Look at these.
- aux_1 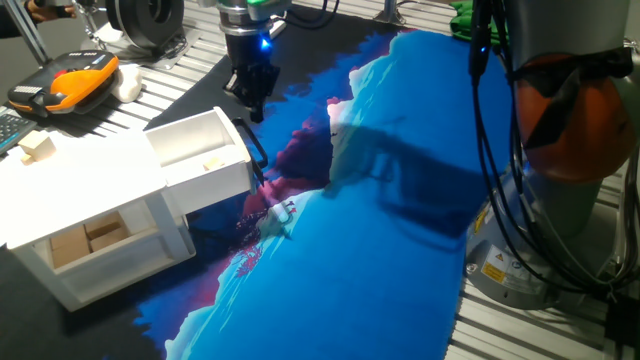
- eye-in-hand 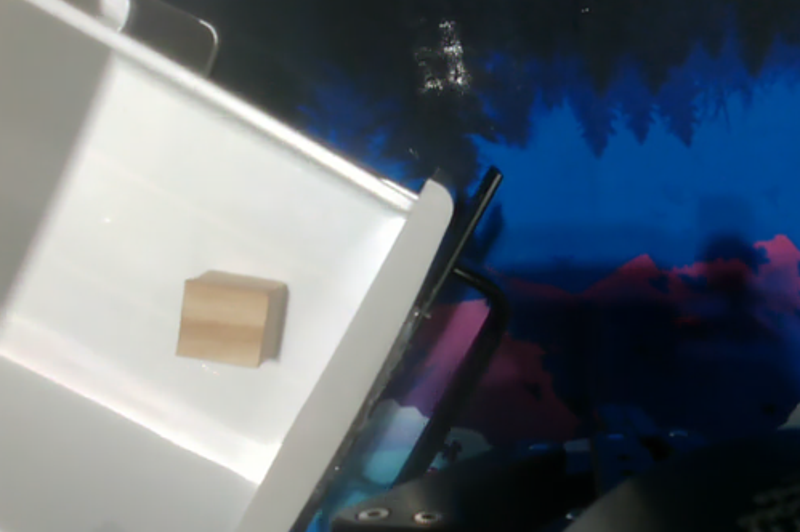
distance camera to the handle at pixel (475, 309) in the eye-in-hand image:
0.407m
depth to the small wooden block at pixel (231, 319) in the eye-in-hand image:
0.272m
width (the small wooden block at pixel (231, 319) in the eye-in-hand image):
0.039m
